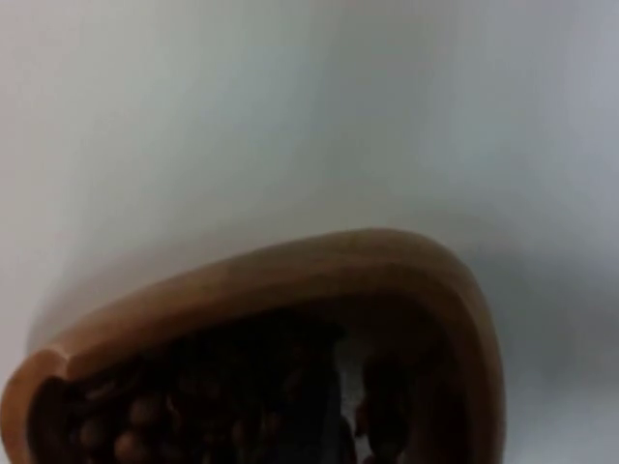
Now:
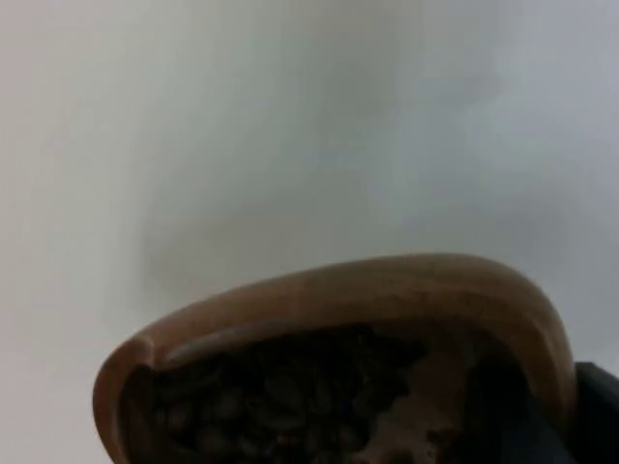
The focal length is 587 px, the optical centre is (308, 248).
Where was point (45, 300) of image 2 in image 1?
[16, 255]
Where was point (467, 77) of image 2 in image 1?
out of view
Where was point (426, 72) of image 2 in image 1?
out of view
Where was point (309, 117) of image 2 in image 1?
out of view
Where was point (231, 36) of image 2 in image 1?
out of view
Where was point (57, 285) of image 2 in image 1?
[31, 235]
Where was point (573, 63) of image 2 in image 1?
out of view
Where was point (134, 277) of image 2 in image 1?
[138, 222]
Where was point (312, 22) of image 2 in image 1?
out of view
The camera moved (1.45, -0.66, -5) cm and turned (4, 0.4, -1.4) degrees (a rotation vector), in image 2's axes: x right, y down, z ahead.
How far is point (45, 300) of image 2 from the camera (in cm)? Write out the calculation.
Match in image 1: (16, 255)
Lens distortion: small
Corrected for the turn = (16, 255) rotated by (-4, -0.4, 1.4) degrees = (9, 289)
Parallax in x = 9 - 45 = -36 px
Pixels from centre = 9 - 308 = -299 px
Depth = (focal length * move right - pixels from centre * move ahead) / parallax = (587 * 1.45 - (-299) * (-5)) / (-36) = (851.15 - 1495) / (-36) = -643.85 / (-36) = 17.9 cm
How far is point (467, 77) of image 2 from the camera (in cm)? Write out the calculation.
Match in image 1: out of view, so can't triangulate
Depth ≈ 17.0 cm
